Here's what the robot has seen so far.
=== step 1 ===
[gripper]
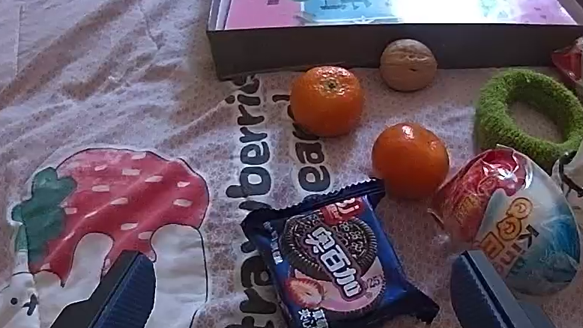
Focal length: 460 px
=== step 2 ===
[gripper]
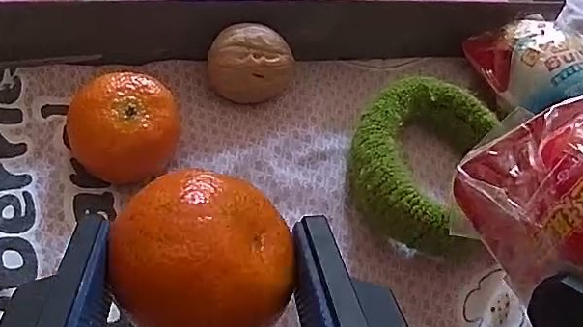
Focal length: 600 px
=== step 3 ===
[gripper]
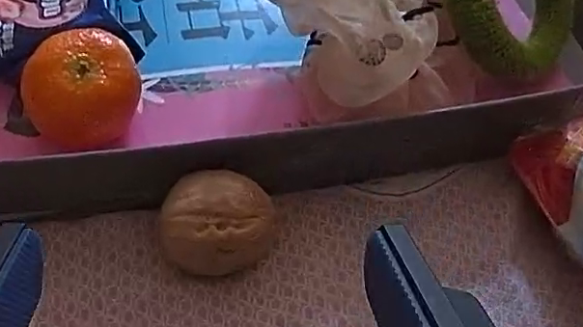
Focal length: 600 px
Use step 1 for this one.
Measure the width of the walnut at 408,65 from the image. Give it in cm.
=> 3.5 cm
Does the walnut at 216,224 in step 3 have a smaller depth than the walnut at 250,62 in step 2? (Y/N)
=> Y
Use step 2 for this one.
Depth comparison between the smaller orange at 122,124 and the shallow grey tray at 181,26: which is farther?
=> The shallow grey tray
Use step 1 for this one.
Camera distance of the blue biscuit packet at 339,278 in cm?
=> 18.0 cm
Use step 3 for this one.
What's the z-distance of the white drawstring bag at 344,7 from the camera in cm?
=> 17.0 cm
